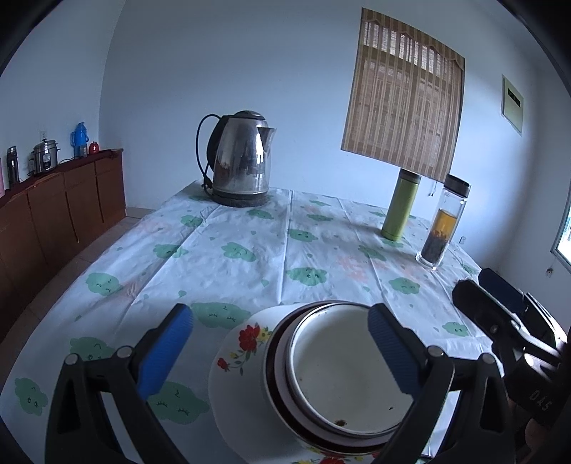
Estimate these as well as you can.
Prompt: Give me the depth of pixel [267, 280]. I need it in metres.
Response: 0.313

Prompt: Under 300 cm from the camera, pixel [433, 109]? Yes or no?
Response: yes

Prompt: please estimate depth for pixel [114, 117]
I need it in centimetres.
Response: 148.3

